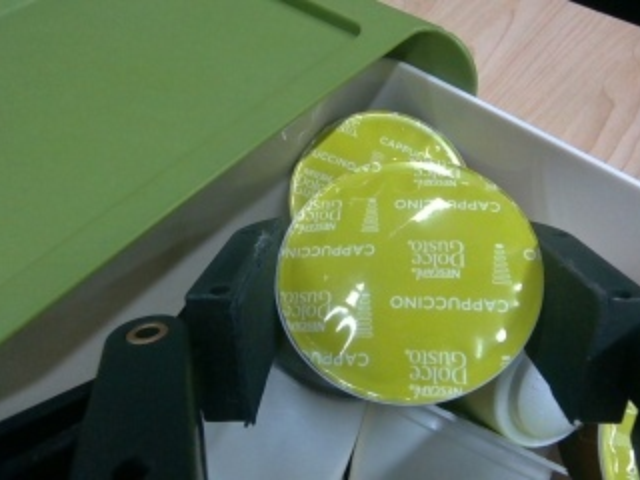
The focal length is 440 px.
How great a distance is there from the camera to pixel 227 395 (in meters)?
0.07

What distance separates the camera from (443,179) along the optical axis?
0.265 ft

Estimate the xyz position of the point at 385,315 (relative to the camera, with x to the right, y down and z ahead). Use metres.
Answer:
(0.011, 0.012, 0.071)

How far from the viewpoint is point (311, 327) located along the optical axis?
7.4 centimetres

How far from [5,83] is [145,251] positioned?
0.06 m

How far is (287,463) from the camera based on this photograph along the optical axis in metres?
0.08

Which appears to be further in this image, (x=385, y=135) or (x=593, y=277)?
(x=385, y=135)

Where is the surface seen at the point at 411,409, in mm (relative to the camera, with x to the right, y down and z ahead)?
(19, 35, 87)

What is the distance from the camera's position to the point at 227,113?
0.337ft

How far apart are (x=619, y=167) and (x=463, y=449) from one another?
0.754 feet

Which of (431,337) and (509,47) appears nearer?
(431,337)

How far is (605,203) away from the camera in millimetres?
103

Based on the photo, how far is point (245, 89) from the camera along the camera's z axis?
0.11 m

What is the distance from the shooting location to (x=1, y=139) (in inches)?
4.19

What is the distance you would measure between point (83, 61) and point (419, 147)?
9.4 centimetres

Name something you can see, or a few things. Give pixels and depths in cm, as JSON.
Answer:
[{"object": "yellow-green capsule", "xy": [411, 279], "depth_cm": 7.3}]

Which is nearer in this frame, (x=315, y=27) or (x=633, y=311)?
(x=633, y=311)
